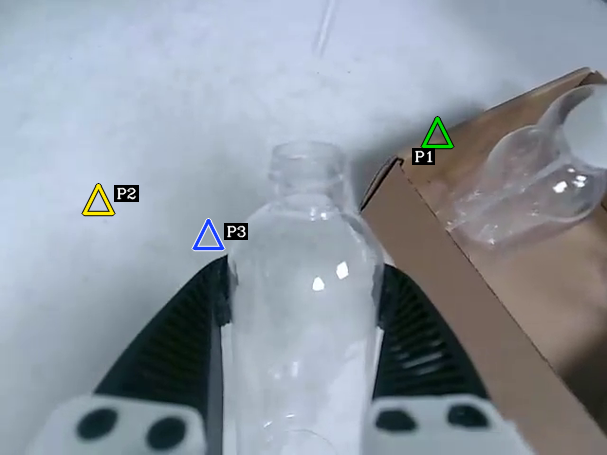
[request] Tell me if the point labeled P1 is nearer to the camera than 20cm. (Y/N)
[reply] N
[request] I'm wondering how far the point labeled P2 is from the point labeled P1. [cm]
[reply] roughly 21.6cm
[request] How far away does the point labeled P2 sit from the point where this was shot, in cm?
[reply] roughly 22.2cm
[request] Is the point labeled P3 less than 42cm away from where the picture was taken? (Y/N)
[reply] Y
